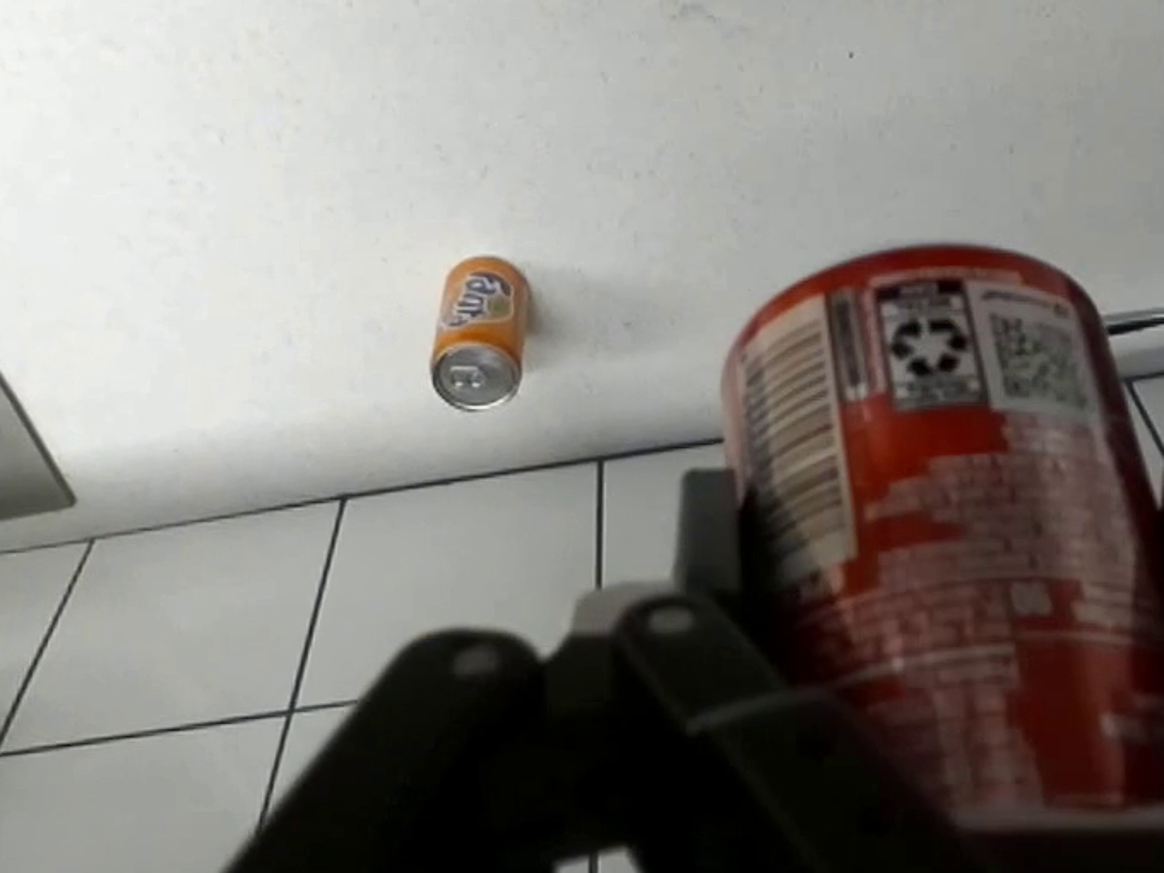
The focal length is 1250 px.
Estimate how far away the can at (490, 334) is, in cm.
77.2
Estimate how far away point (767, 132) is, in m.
0.80
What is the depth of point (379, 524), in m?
0.94
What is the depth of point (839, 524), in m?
0.14
